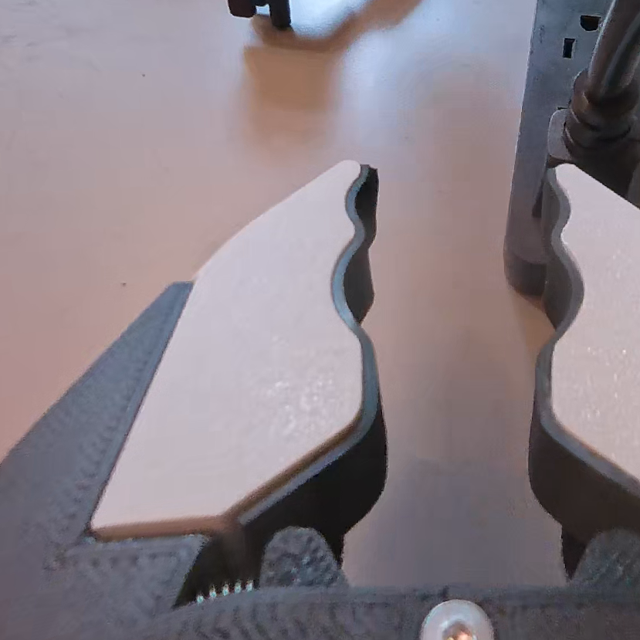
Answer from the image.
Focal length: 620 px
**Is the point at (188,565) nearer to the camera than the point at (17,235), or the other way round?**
When the point at (17,235) and the point at (188,565) are compared by distance to the camera, the closer is the point at (188,565).

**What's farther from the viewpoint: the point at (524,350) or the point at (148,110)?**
Between the point at (148,110) and the point at (524,350), the one that lies farther from the camera is the point at (148,110).

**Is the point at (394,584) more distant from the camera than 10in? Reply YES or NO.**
NO

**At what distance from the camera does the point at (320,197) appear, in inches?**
The image puts the point at (320,197) at a depth of 4.5in.

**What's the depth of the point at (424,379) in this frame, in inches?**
The point at (424,379) lies at roughly 7.2in from the camera.

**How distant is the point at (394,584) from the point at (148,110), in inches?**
Going straight from the point at (148,110) to the point at (394,584) covers 7.1in.

